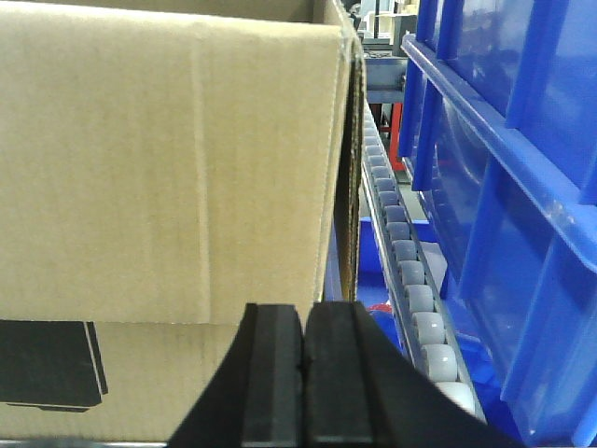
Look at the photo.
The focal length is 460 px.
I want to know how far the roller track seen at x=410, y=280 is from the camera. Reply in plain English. About 463mm from the camera.
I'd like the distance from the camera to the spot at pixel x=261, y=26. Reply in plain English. The depth is 150mm.
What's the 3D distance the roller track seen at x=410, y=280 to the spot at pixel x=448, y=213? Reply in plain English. Roughly 79mm in a straight line.
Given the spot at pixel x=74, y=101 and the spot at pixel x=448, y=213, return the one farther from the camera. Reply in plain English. The spot at pixel x=448, y=213 is the farther one.
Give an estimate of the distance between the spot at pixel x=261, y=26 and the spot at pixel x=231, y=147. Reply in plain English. I get 43mm.
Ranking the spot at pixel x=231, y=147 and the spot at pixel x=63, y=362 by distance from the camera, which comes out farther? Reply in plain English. My answer is the spot at pixel x=63, y=362.
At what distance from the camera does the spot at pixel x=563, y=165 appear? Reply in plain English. Roughly 258mm from the viewpoint.
